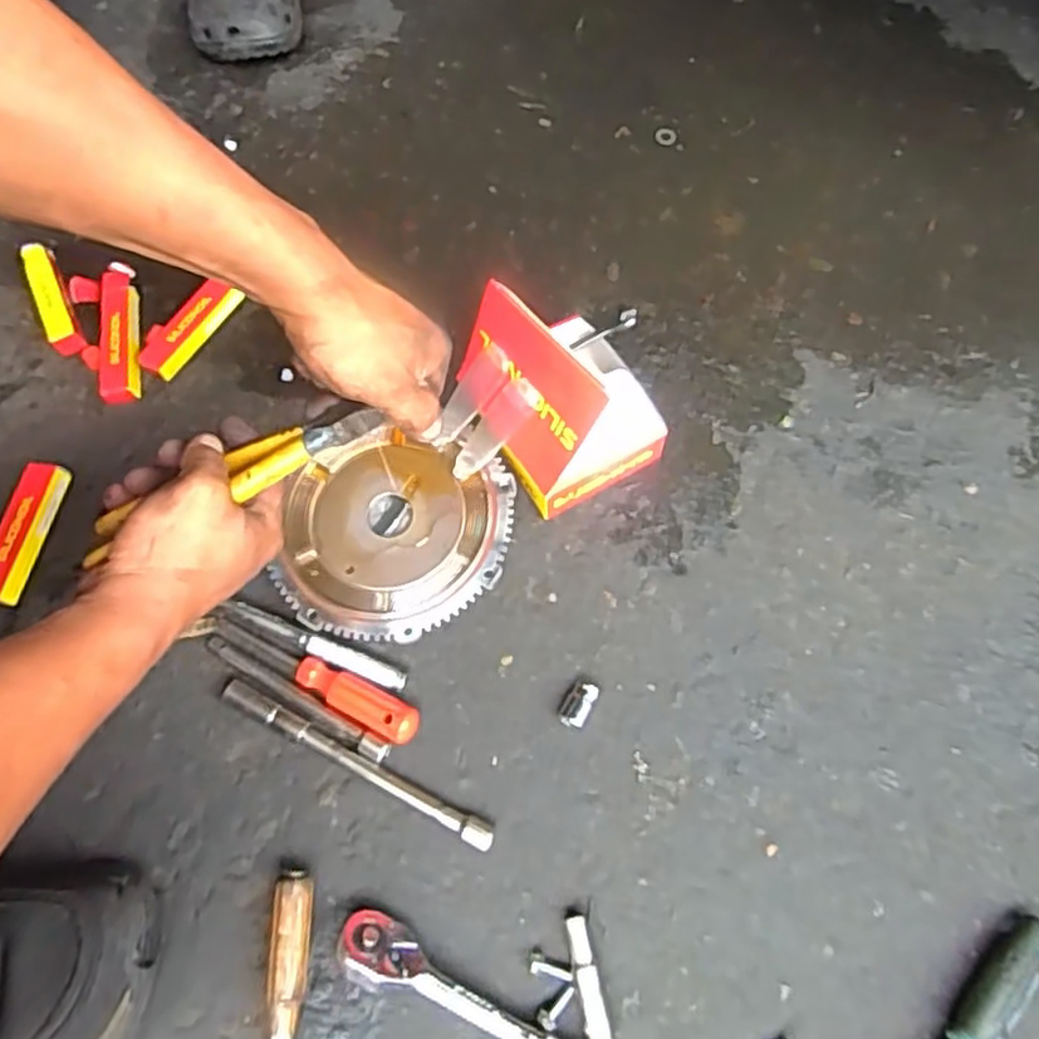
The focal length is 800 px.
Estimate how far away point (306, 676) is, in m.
0.541
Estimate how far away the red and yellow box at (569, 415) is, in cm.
59.9
